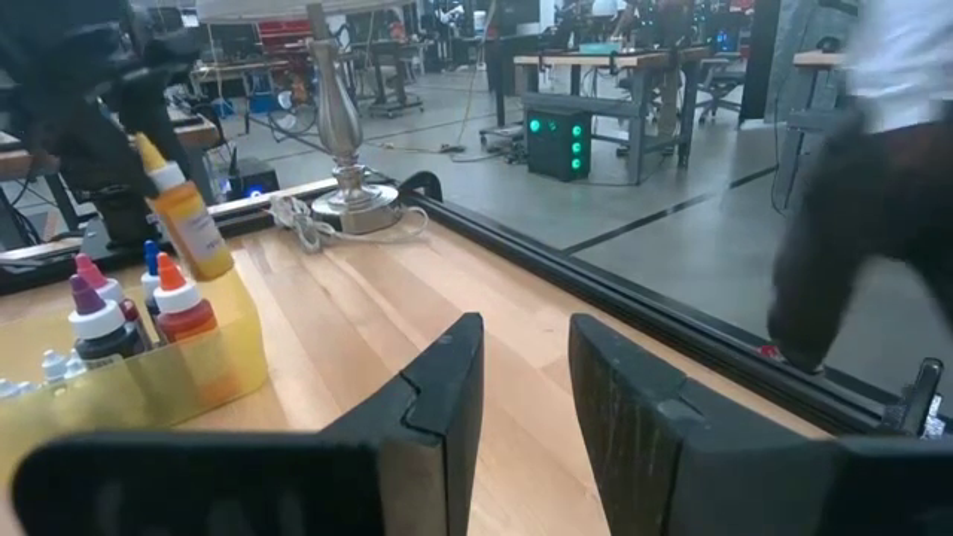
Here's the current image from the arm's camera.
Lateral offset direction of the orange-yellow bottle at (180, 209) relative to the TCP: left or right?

Left.

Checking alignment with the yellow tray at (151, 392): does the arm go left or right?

Left.

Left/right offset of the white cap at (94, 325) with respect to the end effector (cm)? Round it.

Left 26 cm.

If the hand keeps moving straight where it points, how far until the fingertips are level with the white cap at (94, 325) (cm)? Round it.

18 cm.

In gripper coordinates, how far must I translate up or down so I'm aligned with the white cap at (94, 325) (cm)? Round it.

Down 9 cm.

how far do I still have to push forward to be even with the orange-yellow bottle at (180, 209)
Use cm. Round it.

24 cm.

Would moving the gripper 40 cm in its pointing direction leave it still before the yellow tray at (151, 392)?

No.

